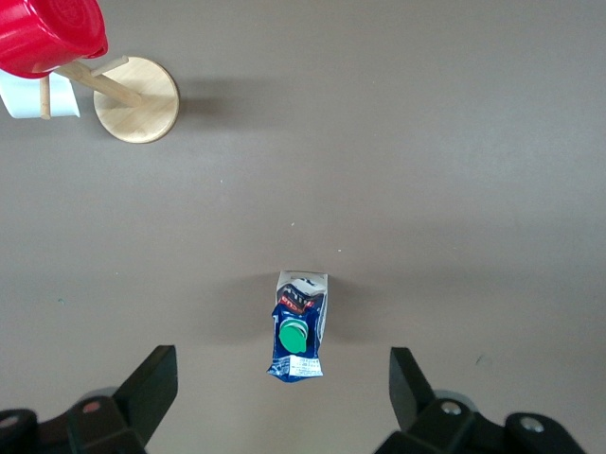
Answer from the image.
### Please estimate how far the milk at (301, 339) lies ahead of the gripper tips along its pointing axis. Answer in a sentence.
That'd be 22.1 centimetres.

### Which direction and how far sideways to align the fingertips with the milk at (301, 339)? Tell me briefly.
Best guess: 0.5 centimetres right.

